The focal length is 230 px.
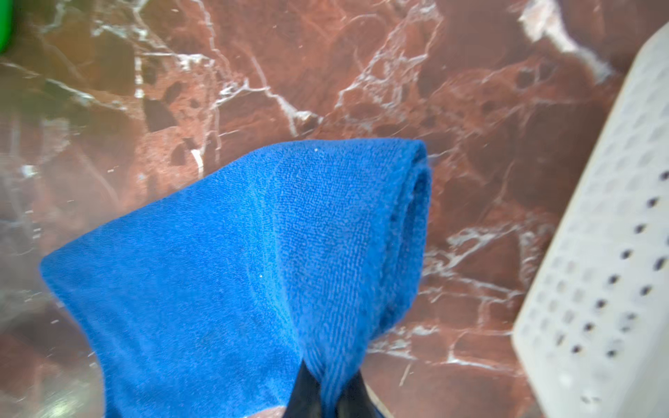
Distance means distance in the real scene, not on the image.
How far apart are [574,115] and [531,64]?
4.0 centimetres

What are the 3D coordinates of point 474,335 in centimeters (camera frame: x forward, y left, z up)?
(16.6, -10.5, -8.3)

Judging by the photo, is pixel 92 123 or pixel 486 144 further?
pixel 92 123

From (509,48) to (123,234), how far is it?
11.58 inches

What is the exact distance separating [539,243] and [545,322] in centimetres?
4.9

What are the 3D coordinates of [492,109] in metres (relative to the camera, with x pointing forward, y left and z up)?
(0.152, -0.108, 0.061)

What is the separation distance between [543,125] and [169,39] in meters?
0.264

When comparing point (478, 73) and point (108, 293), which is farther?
point (108, 293)

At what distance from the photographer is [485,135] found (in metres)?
0.154

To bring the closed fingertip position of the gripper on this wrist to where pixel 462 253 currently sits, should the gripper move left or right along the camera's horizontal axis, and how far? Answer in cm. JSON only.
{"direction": "right", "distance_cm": 9.5}

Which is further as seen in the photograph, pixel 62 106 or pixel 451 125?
pixel 62 106

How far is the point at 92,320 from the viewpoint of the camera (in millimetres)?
192

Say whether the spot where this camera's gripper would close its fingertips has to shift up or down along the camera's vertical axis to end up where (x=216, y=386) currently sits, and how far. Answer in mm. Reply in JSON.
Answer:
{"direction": "down", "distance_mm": 75}

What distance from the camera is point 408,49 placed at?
15.5cm

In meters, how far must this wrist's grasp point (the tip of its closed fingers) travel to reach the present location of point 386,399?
0.127

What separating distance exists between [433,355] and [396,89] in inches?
7.01

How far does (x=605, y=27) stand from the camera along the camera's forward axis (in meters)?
0.141

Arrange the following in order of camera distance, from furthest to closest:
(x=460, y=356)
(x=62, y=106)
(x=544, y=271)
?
(x=62, y=106) → (x=460, y=356) → (x=544, y=271)

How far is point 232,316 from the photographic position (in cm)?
17.4

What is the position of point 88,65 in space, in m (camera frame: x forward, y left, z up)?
(0.184, 0.185, 0.106)

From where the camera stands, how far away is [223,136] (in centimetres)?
17.5

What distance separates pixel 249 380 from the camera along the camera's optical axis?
0.577ft

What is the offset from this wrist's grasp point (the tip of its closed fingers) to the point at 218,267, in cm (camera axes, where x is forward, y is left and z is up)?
(7.8, 7.7, 1.2)

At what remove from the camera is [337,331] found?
0.256 feet

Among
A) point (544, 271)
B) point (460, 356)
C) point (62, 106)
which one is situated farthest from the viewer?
point (62, 106)

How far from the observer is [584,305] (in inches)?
4.33

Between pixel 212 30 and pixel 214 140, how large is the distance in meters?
0.073
